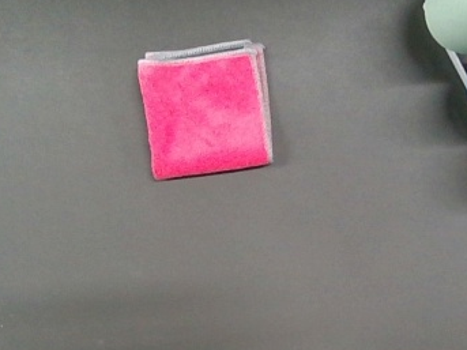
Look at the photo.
The pink cloth seen at (204,93) lies at roughly 51.4 cm from the camera.
The pink cloth seen at (204,93) measures 11.9 cm across.
